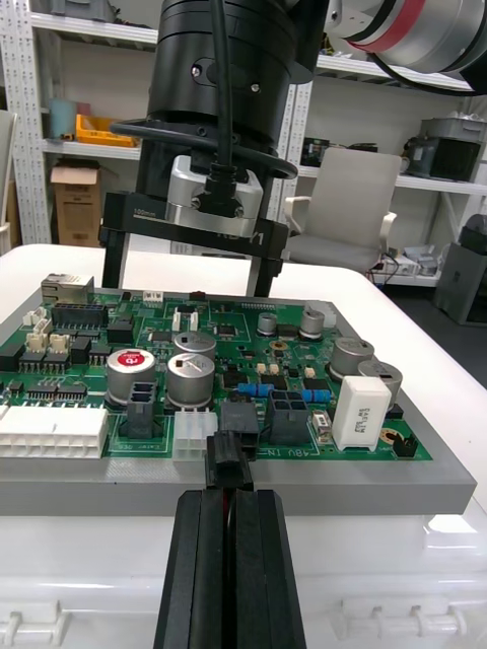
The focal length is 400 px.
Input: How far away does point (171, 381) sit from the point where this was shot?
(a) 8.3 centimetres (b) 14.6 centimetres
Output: b
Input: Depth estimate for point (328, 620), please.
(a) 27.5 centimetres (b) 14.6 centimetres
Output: b
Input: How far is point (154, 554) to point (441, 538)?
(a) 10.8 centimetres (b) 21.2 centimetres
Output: a
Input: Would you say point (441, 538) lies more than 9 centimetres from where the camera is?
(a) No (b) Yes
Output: b
